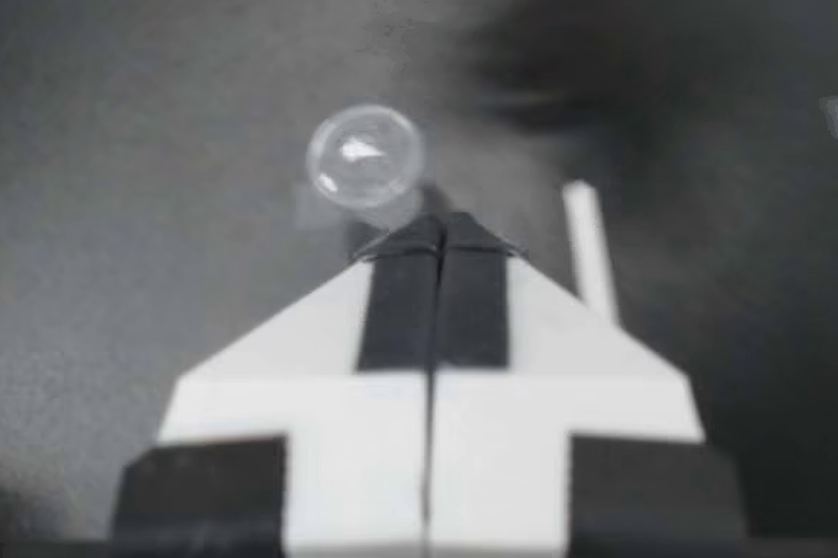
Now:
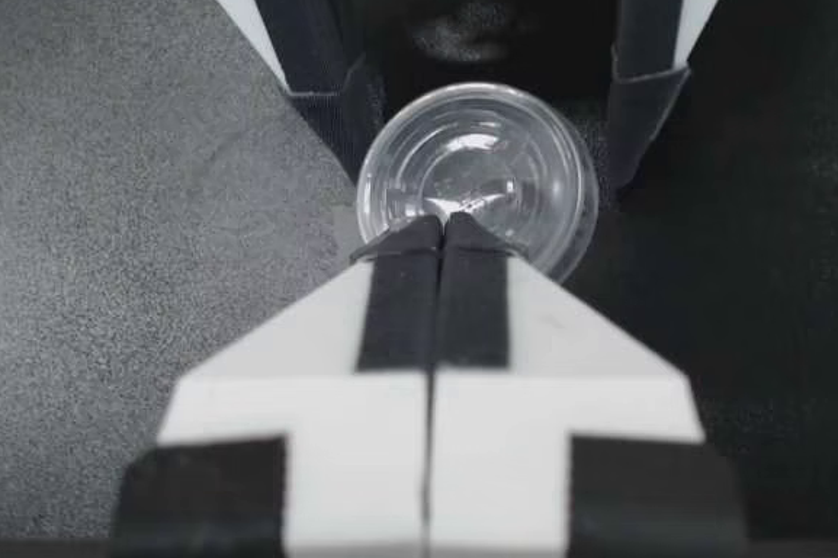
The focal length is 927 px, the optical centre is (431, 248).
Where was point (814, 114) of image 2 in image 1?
[558, 133]
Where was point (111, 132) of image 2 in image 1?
[174, 139]
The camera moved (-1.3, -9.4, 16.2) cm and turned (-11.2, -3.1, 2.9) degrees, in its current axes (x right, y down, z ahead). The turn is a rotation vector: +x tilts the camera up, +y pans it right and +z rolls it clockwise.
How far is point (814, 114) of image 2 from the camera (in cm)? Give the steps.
Same point in image 1: (558, 133)
Lens distortion: small
Without the rotation = (558, 133) rotated by (11.2, 3.1, -2.9) degrees = (606, -68)
Parallax in x = 606 - 814 = -208 px
Pixels from centre = 606 - 431 = 175 px
Depth = (focal length × move right - pixels from centre × move ahead) / parallax = (927 × (-1.3) - 175 × 16.2) / (-208) = (-1205.1 - 2835) / (-208) = -4040.1 / (-208) = 19.4 cm
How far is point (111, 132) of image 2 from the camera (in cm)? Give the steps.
Same point in image 1: (174, 139)
Lens distortion: small
Without the rotation = (174, 139) rotated by (11.2, 3.1, -2.9) degrees = (208, -36)
Parallax in y = -36 - 132 = -168 px
Pixels from centre = -36 - 248 = -284 px
Depth = (focal length × move down - pixels from centre × move ahead) / parallax = (927 × (-9.4) - (-284) × 16.2) / (-168) = (-8713.8 - (-4600.8)) / (-168) = -4113 / (-168) = 24.5 cm
